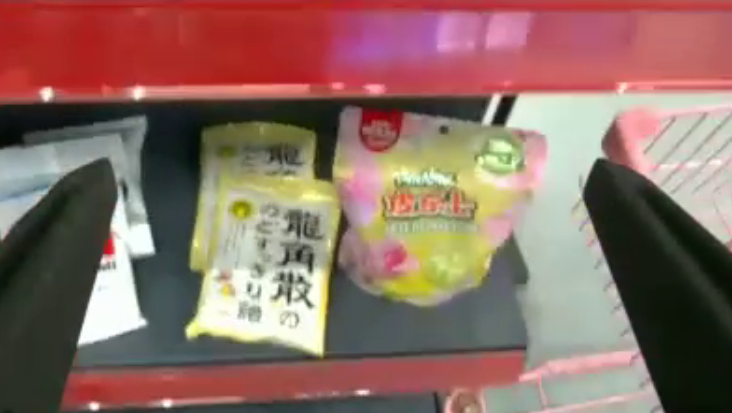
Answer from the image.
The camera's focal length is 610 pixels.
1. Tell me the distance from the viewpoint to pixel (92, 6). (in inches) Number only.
8.8
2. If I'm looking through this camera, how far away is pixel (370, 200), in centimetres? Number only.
53.8
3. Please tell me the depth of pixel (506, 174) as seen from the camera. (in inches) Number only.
20.3
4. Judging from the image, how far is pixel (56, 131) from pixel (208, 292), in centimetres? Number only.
25.1
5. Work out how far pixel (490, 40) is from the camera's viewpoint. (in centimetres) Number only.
26.1
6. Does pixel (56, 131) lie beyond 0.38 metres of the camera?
yes
